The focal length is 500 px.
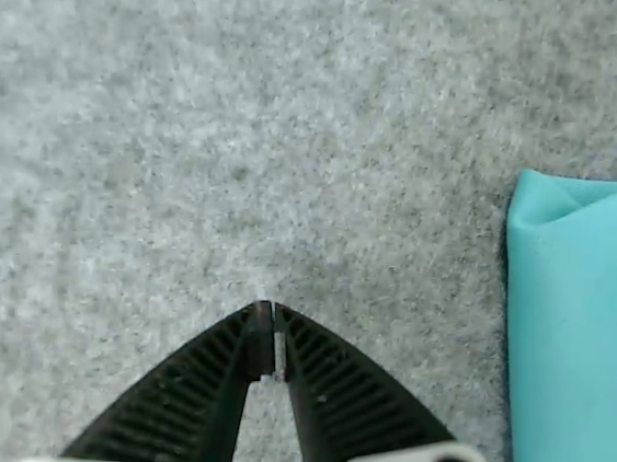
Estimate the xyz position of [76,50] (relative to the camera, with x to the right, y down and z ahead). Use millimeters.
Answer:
(-59, -46, 125)

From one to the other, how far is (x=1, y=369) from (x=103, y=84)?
0.080 metres

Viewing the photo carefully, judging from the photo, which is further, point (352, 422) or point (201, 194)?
point (201, 194)

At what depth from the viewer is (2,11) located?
0.402 ft

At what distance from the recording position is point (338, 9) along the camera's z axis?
5.19 inches

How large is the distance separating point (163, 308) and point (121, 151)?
0.043 m

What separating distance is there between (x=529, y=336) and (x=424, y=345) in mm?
27

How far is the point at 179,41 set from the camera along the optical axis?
12.8 centimetres

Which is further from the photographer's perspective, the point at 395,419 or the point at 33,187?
the point at 33,187

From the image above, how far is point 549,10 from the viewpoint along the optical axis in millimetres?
137

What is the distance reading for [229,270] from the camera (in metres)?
0.135

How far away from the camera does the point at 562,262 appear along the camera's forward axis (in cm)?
13.0

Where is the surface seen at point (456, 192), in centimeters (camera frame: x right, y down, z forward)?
(4.1, -1.1, 13.9)

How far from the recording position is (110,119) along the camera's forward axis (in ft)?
0.418

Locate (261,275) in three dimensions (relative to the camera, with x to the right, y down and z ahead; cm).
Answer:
(-1.3, 1.2, 13.5)

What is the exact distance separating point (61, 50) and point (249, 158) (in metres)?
0.054

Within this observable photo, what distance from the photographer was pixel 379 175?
0.448 feet

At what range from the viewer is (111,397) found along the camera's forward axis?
5.30 inches

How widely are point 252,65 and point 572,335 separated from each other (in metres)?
0.109

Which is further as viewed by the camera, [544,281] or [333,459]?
[544,281]
